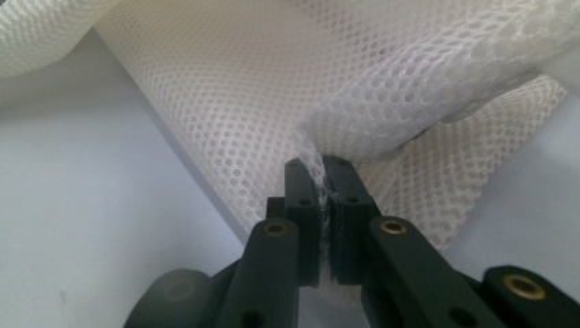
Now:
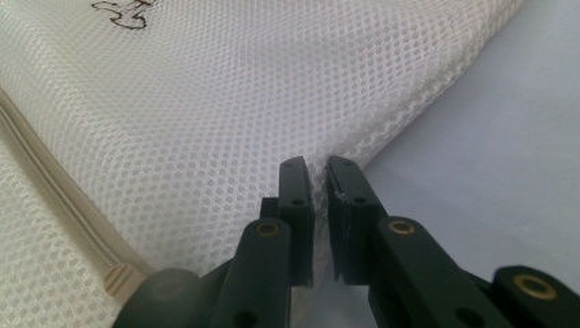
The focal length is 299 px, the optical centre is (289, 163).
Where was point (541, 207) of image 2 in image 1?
out of view
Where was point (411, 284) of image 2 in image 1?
on the gripper
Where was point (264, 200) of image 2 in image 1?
on the gripper
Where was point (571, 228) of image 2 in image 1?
out of view
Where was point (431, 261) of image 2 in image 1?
on the gripper
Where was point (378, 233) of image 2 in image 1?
on the gripper
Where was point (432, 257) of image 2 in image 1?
on the gripper
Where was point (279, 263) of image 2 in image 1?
on the gripper
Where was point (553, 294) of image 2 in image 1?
on the gripper
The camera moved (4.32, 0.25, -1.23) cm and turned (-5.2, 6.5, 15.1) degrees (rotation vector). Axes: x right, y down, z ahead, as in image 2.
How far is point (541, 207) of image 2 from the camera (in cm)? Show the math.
In image 1: out of view, so can't triangulate
Depth ~ 10.7 cm
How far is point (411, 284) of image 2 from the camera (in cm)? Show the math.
In image 1: it moves with the camera, so can't triangulate
Depth ~ 5.2 cm
